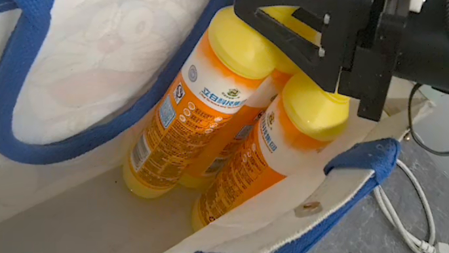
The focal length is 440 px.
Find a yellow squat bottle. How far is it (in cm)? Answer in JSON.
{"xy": [229, 66], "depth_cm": 29.2}
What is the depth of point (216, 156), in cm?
38.9
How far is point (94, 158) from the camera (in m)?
0.379
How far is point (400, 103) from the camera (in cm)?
30.8
